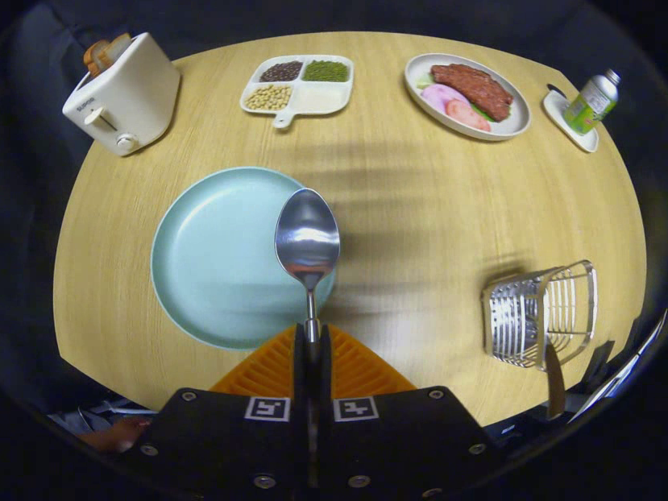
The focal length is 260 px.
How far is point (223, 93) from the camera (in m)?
0.39
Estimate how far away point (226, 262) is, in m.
0.28
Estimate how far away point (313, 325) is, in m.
0.13
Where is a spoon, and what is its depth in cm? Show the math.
Location: (304, 229)
Opposite edges: (283, 266), (334, 266)
Size in pixels = 334 − 283 = 51 px
Actual size ≈ 3.0 cm
Distance from the camera = focal length × actual size ÷ size in pixels = 260 × 3.0 ÷ 51 = 15.3 cm
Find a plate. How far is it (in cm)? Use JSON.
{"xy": [230, 296], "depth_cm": 26.0}
